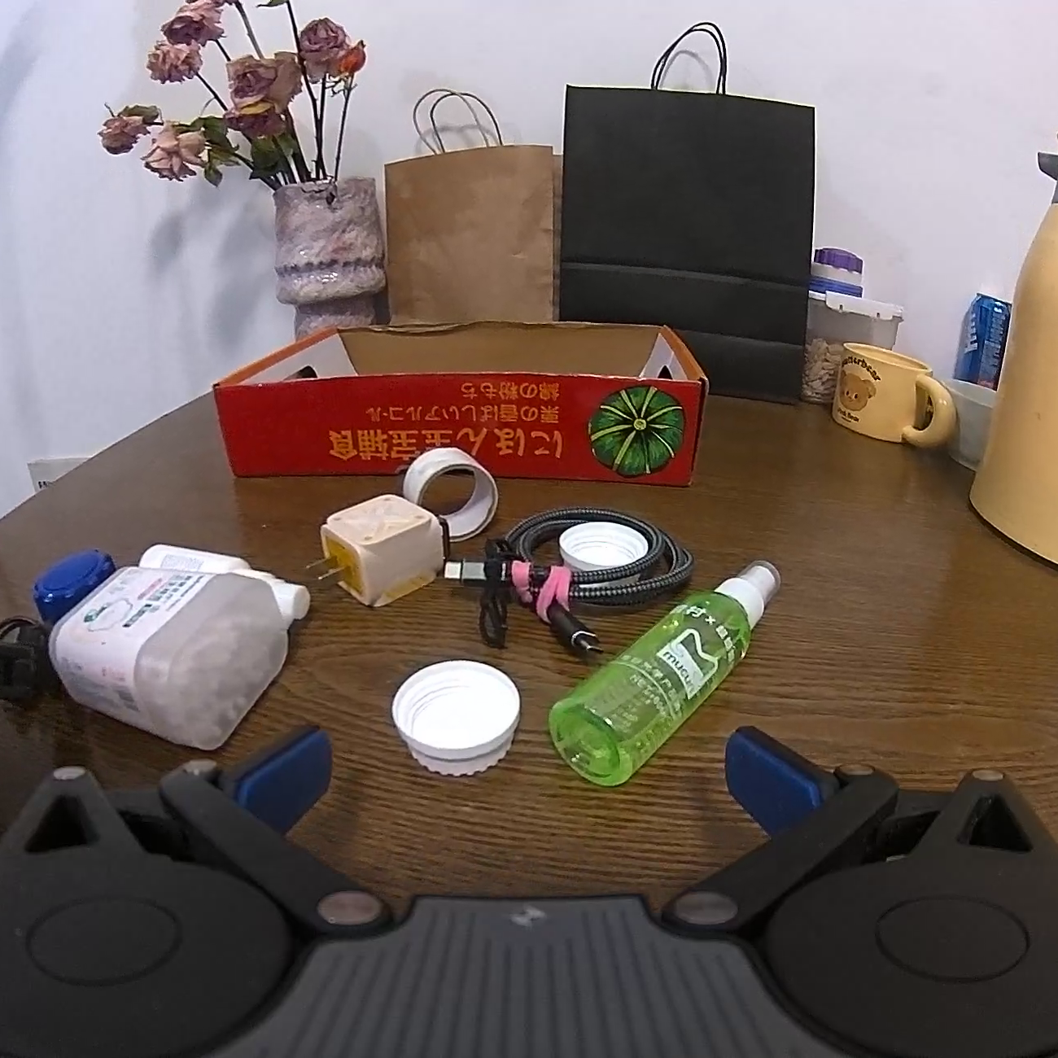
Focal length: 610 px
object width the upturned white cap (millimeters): 40
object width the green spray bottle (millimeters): 30
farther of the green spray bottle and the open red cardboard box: open red cardboard box
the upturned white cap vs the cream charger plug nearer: upturned white cap
